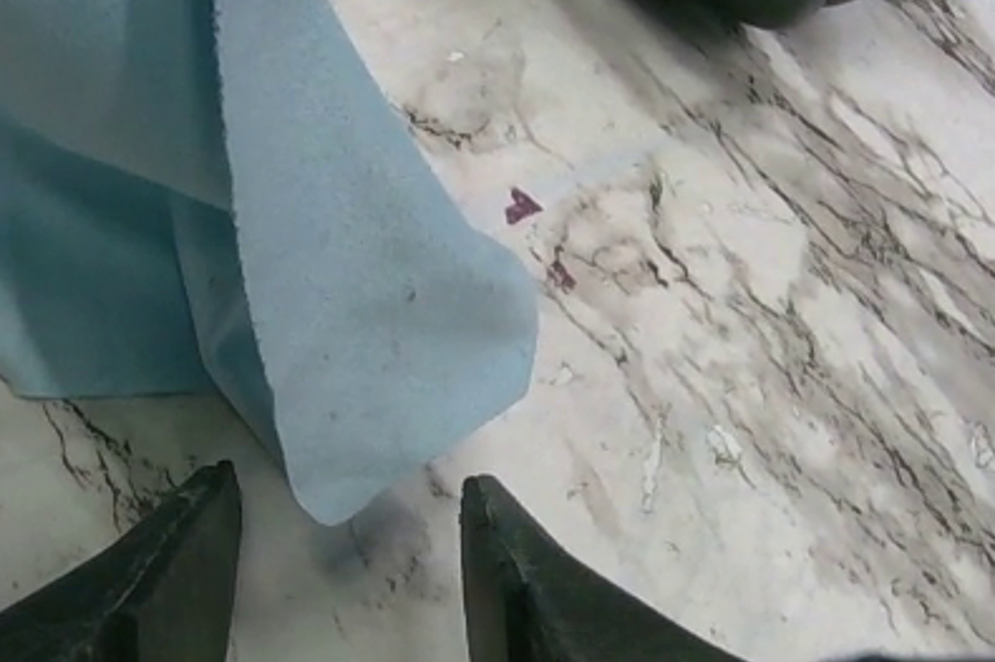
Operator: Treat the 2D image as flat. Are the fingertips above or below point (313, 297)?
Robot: below
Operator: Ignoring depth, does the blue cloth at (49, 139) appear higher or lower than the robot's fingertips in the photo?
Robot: higher
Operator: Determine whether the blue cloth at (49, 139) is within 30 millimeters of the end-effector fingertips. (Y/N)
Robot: N
